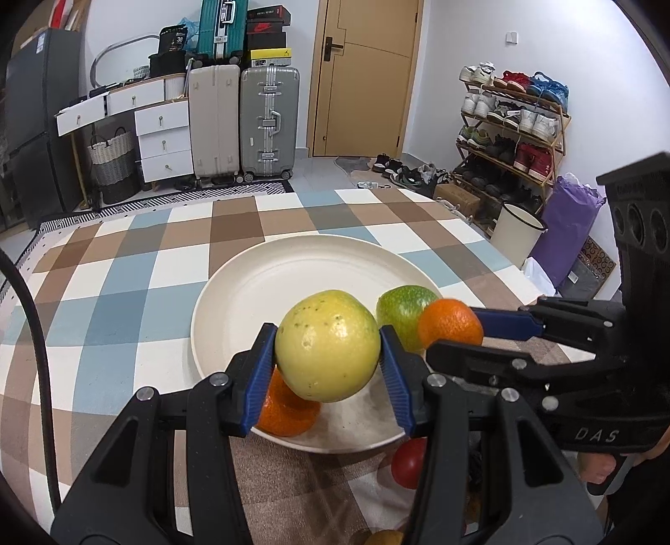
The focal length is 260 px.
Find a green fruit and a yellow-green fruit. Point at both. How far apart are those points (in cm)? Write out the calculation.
Green fruit: at (401, 307), depth ~ 17.7 cm
Yellow-green fruit: at (326, 343), depth ~ 9.8 cm
Difference in the image plane ~ 5.3 cm
Depth difference = 17.7 - 9.8 = 7.9 cm
Straight-line distance = sqrt(difference in the image plane**2 + depth difference**2) = sqrt(5.3**2 + 7.9**2) = 9.5 cm
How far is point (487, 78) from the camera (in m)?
1.162
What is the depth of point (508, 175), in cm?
142.7
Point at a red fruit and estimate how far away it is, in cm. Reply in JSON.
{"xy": [408, 458], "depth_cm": 12.1}
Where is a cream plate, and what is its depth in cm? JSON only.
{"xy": [273, 275], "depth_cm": 25.2}
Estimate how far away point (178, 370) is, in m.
0.168
